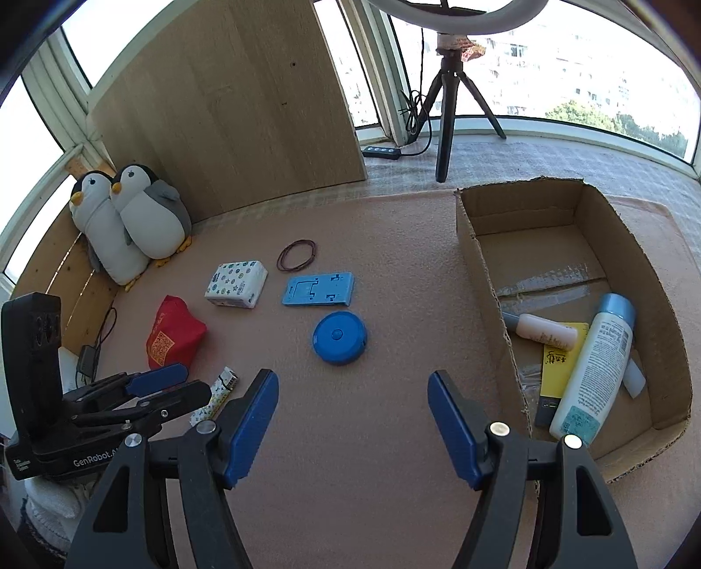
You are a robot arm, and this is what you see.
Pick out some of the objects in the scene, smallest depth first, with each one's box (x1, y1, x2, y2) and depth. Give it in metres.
1. small white tube: [502, 312, 578, 351], 0.179 m
2. blue round tape measure: [312, 311, 367, 365], 0.239 m
3. red pouch: [146, 295, 207, 369], 0.271 m
4. blue plastic case: [282, 272, 354, 306], 0.276 m
5. white tissue pack: [205, 260, 268, 309], 0.297 m
6. penguin plush toy: [110, 164, 191, 266], 0.378 m

